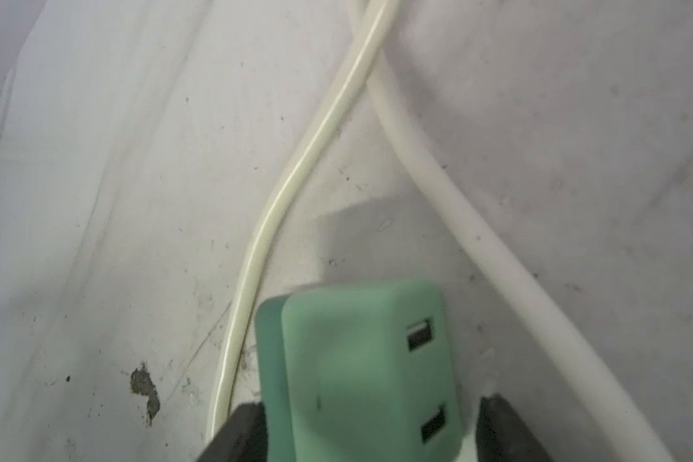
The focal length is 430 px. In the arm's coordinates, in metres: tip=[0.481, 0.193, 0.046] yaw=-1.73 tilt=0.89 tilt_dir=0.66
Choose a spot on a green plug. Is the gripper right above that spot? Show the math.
Green plug: pixel (359, 394)
Going straight down, the gripper lands at: (363, 422)
Error right in the image ≈ -0.001 m
Error up in the image ≈ 0.005 m
Image right, in the arm's axes = (cos(yaw), sin(yaw)) = (cos(-1.73), sin(-1.73)) = (-0.159, -0.987)
Image up, in the arm's axes = (-sin(yaw), cos(yaw)) = (0.987, -0.159)
Move = error right · image right + error up · image up = -0.001 · (-0.159, -0.987) + 0.005 · (0.987, -0.159) = (0.005, 0.000) m
New position = tip + move = (0.481, 0.193) + (0.005, 0.000) = (0.486, 0.193) m
Distance to move = √(0.005² + 0.000²) = 0.005 m
Lined up (within 0.02 m)? 0.005 < 0.02, so yes
